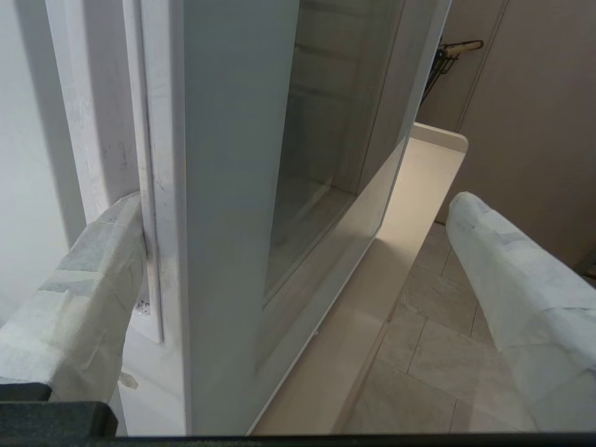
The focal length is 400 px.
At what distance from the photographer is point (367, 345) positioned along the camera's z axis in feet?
1.26

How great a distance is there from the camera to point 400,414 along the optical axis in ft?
4.43

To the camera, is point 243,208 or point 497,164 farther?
point 497,164

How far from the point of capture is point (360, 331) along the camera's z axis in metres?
0.40

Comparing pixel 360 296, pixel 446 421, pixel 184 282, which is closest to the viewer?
pixel 184 282

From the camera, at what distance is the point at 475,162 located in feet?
6.68

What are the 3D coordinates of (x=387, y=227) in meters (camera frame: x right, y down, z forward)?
(0.121, 0.005, 0.562)

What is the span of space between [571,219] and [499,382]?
0.94 metres

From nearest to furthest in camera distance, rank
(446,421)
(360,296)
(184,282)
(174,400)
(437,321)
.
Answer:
1. (184,282)
2. (174,400)
3. (360,296)
4. (446,421)
5. (437,321)

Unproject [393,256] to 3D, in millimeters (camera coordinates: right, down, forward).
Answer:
(117, 40, 508)

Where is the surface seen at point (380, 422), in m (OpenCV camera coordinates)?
(0.265, 0.639, 1.308)

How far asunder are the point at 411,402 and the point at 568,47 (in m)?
1.51

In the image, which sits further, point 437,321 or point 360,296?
point 437,321

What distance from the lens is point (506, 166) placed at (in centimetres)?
199.4

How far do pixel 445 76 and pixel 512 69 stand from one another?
0.871 ft

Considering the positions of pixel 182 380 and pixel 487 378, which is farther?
pixel 487 378

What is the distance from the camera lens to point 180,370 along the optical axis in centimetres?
15.4

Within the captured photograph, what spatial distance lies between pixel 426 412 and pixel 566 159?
130.1cm

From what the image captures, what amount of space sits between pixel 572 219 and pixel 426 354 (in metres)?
1.05

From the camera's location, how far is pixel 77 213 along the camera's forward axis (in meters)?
0.13

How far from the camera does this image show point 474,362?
159.0 centimetres

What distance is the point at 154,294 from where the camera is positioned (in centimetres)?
13.7

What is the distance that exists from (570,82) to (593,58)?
4.12 inches
